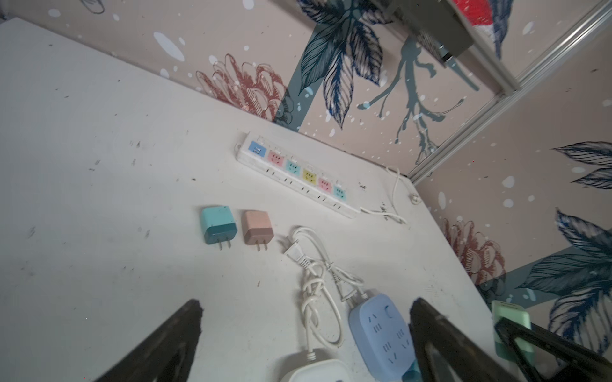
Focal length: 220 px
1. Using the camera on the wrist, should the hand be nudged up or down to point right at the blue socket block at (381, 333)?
Nudge it down.
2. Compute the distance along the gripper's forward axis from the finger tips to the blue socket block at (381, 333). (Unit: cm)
Roughly 13.8 cm.
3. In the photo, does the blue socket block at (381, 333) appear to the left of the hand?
No
